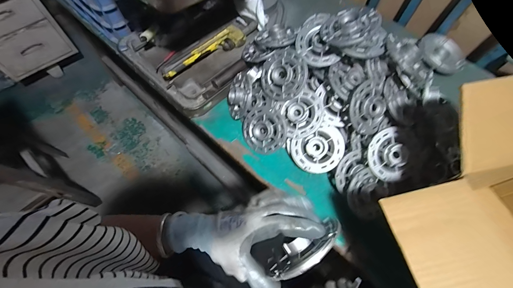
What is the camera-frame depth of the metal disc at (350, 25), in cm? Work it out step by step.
Edges: (322, 39), (379, 14)
Actual size across the view ≈ 12.4 cm
Apparent size = √((379 - 322)² + (39 - 14)²) = 62 px
Focal length ≈ 250 px
Distance = focal length · actual size / apparent size = 250 · 12.4 / 62 = 50.0 cm
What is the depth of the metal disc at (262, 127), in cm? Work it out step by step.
Edges: (265, 105), (265, 154)
Actual size across the view ≈ 11.4 cm
Apparent size = 154 - 105 = 49 px
Distance = focal length · actual size / apparent size = 250 · 11.4 / 49 = 58.2 cm
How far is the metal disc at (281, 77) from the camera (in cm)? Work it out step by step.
Edges: (285, 48), (285, 101)
Actual size across the view ≈ 11.8 cm
Apparent size = 101 - 48 = 53 px
Distance = focal length · actual size / apparent size = 250 · 11.8 / 53 = 55.7 cm
